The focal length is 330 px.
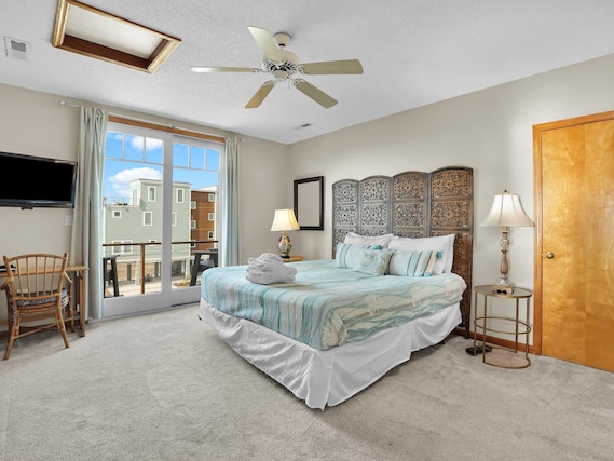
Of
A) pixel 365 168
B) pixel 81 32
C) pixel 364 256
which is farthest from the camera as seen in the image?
pixel 365 168

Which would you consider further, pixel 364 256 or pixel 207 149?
pixel 207 149

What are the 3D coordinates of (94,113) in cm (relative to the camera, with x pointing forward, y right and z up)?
(423, -261, 143)

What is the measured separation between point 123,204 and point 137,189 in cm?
29

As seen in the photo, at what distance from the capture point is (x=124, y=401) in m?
2.42

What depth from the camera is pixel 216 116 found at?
15.5 feet

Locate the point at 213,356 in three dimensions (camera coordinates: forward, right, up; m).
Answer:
(3.18, -0.88, -1.19)

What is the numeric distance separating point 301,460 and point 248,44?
3.01 m

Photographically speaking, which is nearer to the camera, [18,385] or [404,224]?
[18,385]

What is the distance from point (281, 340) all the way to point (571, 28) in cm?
321

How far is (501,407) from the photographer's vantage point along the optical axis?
2221mm

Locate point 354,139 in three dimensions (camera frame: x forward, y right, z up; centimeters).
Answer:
(502, 73, 137)

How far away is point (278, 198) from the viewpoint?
619cm

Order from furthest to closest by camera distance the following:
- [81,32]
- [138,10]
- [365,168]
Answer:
[365,168], [81,32], [138,10]

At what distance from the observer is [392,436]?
194 cm

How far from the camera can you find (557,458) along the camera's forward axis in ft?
5.66

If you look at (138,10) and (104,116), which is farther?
(104,116)

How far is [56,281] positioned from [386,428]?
4.04 meters

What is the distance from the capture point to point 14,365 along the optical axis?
3.05m

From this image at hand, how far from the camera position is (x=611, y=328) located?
273cm

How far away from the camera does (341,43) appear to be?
2730 millimetres

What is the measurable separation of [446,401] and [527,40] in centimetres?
285

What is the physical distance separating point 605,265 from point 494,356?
1.25 meters
